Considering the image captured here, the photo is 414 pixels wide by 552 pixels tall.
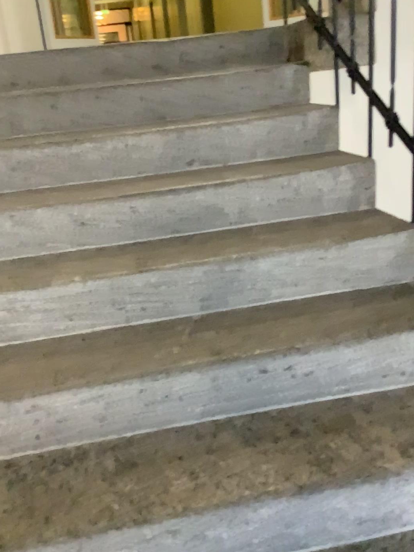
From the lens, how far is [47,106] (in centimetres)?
235

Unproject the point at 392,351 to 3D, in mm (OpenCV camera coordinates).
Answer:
(447, 182, 1494)

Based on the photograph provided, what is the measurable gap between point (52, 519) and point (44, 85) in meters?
1.81

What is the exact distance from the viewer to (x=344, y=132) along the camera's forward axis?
7.52ft

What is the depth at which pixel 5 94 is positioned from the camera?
242 cm

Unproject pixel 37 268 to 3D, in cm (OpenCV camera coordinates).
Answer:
(-47, -2, 173)

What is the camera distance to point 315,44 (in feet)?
7.98

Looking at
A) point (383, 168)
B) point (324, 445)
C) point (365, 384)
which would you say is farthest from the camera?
point (383, 168)

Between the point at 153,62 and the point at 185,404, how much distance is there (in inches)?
65.9

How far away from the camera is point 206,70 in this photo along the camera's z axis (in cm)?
259

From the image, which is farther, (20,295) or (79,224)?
(79,224)

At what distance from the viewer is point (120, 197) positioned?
1907 mm

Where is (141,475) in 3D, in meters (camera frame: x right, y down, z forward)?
(-0.14, 0.41, 1.27)

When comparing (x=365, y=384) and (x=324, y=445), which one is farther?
(x=365, y=384)

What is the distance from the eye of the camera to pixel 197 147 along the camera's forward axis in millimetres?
2177

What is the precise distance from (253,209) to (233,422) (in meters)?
0.75

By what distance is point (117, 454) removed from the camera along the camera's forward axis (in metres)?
1.35

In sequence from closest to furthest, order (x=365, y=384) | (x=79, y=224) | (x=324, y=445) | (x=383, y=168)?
(x=324, y=445), (x=365, y=384), (x=79, y=224), (x=383, y=168)

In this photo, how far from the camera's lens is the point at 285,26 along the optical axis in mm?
2564

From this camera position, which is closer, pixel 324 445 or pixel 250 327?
pixel 324 445

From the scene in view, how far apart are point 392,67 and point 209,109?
687mm

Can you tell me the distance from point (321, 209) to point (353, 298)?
408 mm

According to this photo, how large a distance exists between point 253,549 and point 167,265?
0.75m
